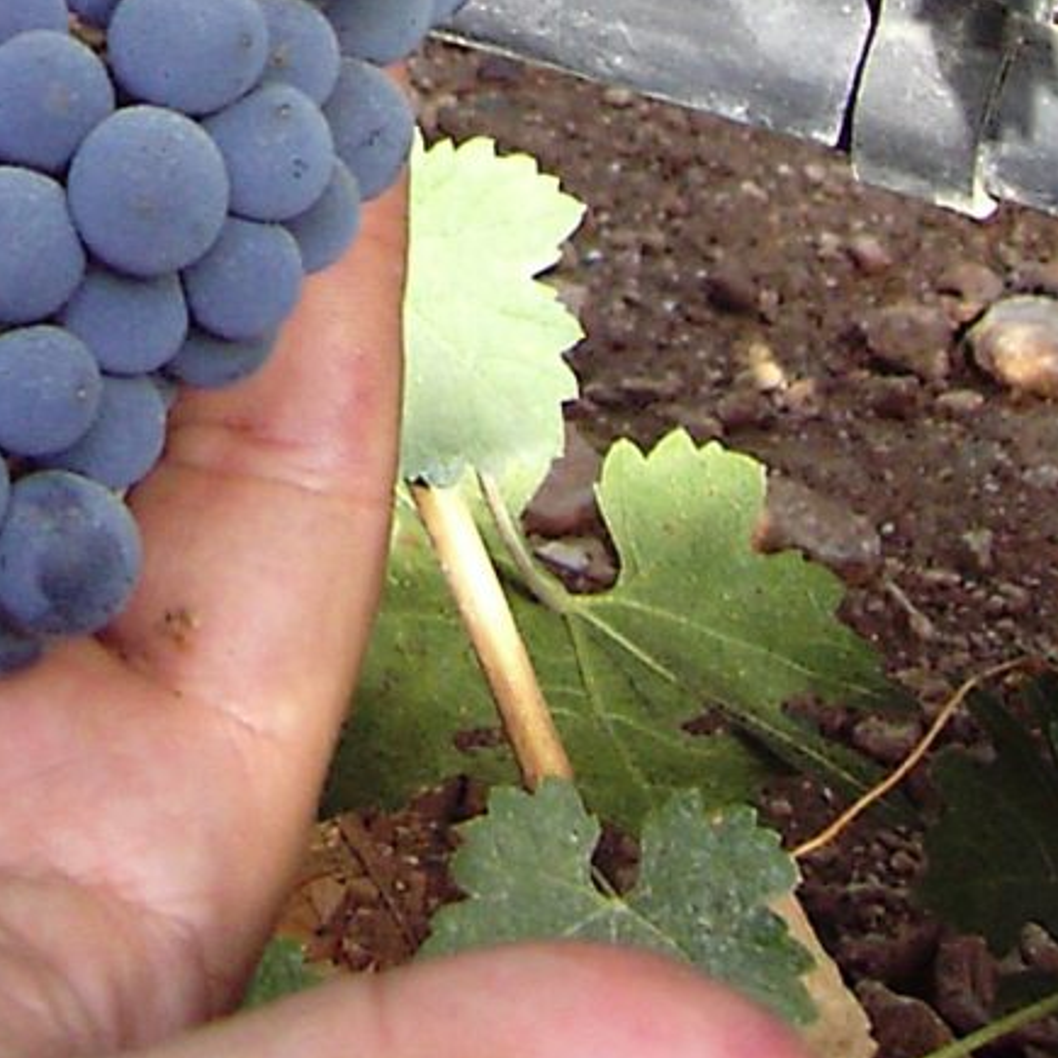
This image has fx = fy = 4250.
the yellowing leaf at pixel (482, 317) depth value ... 58 cm
